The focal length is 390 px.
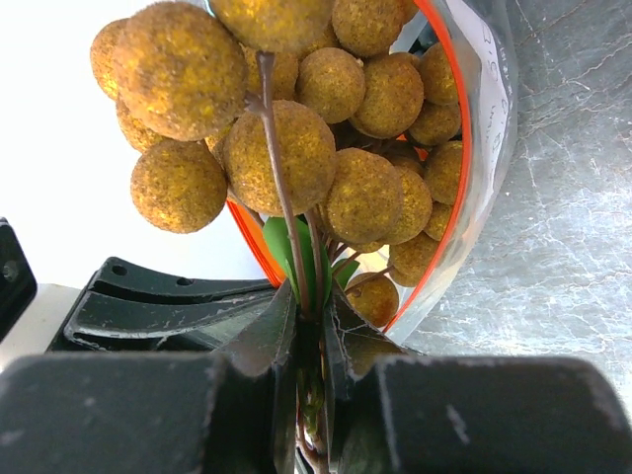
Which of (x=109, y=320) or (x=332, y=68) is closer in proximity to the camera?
(x=332, y=68)

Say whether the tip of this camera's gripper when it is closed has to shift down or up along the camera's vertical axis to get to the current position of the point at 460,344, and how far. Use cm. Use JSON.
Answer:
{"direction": "down", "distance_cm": 10.1}

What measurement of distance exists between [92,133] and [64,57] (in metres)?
0.123

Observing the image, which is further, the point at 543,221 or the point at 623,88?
the point at 543,221

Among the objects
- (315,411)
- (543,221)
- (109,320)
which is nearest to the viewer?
(315,411)

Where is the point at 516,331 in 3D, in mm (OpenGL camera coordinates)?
(188, -87, -357)

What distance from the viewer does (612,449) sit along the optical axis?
30 millimetres

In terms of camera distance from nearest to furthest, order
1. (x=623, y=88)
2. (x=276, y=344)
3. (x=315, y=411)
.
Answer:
1. (x=276, y=344)
2. (x=315, y=411)
3. (x=623, y=88)

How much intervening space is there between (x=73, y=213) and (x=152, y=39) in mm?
695

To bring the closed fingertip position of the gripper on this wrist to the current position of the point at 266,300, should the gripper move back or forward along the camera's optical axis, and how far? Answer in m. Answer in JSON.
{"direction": "forward", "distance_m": 0.041}

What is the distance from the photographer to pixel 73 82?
62.9 centimetres

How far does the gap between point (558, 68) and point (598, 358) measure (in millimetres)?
224

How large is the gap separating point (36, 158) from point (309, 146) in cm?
69.2

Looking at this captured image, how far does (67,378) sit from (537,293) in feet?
1.175

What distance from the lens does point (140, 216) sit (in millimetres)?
704

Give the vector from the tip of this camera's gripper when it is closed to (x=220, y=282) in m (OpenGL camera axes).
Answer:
(-0.048, -0.007, -0.053)

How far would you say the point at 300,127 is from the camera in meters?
0.096

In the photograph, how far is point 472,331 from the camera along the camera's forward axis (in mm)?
404

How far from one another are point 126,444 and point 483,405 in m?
0.029

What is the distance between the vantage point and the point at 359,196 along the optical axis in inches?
4.26

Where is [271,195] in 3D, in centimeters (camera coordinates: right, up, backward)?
(-1.1, 1.1, -9.5)

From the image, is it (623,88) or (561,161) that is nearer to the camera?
(623,88)

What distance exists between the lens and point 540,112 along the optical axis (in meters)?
0.261

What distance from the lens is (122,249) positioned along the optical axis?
694 millimetres

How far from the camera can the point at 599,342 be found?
296 millimetres

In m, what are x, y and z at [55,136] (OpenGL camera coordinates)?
(-0.426, 0.166, -0.625)

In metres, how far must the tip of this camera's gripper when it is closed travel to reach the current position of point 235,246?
0.677
